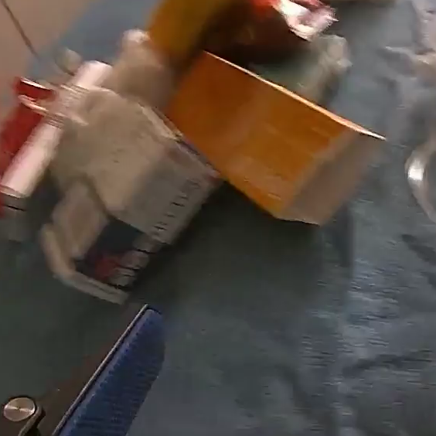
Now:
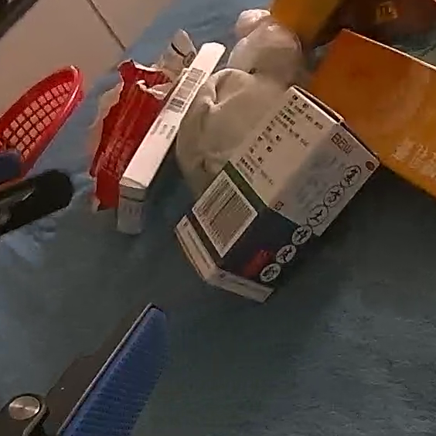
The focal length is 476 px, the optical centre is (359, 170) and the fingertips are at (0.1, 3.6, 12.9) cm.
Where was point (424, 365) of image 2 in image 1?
[251, 366]
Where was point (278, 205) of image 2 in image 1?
[122, 214]
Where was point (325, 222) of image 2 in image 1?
[171, 231]
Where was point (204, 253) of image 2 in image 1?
[61, 257]
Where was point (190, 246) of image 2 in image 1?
[50, 251]
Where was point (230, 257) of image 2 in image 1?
[85, 262]
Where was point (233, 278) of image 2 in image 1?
[91, 282]
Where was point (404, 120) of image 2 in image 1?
[244, 136]
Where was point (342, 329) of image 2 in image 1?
[181, 331]
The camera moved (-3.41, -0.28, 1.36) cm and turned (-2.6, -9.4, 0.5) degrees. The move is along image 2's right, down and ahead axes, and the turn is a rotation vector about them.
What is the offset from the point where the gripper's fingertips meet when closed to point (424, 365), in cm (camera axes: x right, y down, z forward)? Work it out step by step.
In image 1: (251, 366)
Lens distortion: too large to triangulate
Estimated depth ≈ 15.2 cm
Right of the camera ≈ 2.2 cm
Down from the camera ≈ 6.7 cm
Offset = (right, down, depth) - fingertips = (2.2, 6.7, 15.2) - (0.1, 3.6, 12.9) = (2.1, 3.1, 2.3) cm
Would the fingertips close on that exact spot? no
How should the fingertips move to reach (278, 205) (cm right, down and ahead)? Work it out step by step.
In image 1: (122, 214)
Lens distortion: too large to triangulate
Estimated depth ≈ 16.6 cm
Right of the camera = (x - centre x) × depth / focal length = (278 - 359) × 16.6 / 476 = -2.8 cm
Down from the camera = (y - centre y) × depth / focal length = (205 - 170) × 16.6 / 476 = 1.2 cm
Offset = (right, down, depth) - fingertips = (-2.8, 1.2, 16.6) - (0.1, 3.6, 12.9) = (-2.9, -2.4, 3.7) cm
Would the fingertips close on that exact spot? no
